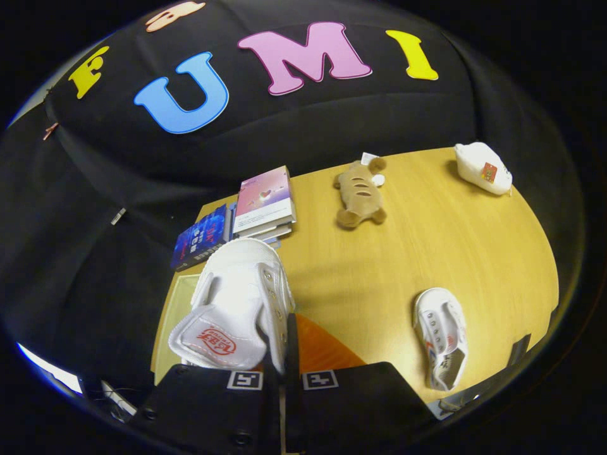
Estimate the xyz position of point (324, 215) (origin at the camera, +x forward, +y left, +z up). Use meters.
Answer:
(0.551, -0.057, 0.038)

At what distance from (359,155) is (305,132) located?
0.717 feet

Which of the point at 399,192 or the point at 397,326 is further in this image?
the point at 399,192

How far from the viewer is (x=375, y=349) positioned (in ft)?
0.948

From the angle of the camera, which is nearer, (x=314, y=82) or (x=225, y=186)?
(x=314, y=82)

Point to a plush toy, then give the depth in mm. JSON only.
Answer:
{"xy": [360, 193], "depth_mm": 479}

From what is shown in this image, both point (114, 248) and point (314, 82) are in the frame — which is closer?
point (314, 82)

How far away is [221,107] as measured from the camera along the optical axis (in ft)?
1.694

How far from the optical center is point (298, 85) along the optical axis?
1.591ft

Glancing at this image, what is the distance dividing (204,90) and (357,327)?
817mm

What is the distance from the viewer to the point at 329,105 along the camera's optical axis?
1.800ft

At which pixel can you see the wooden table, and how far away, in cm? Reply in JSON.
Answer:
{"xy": [442, 252], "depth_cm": 36.4}

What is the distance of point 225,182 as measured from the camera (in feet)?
2.534

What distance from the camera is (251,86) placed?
471 millimetres

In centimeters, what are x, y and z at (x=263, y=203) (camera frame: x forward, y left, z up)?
(51.4, 9.9, 6.9)

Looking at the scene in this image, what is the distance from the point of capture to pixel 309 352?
0.088m

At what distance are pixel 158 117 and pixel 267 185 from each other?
50.1 cm

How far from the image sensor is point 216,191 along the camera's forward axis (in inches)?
31.88

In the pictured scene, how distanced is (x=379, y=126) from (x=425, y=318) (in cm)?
66.4
